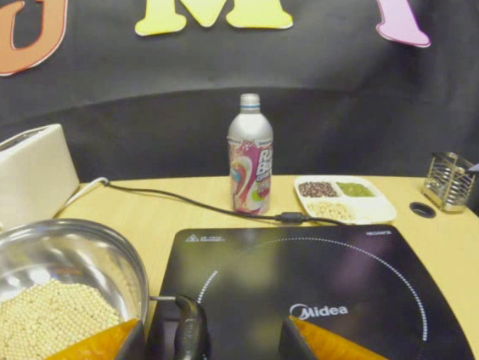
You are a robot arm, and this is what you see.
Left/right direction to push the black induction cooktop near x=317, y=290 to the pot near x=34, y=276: left.
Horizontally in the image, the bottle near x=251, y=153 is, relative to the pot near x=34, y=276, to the right.
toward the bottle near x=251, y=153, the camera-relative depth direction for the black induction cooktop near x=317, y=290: farther
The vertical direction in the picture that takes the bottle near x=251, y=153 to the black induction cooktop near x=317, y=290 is down.
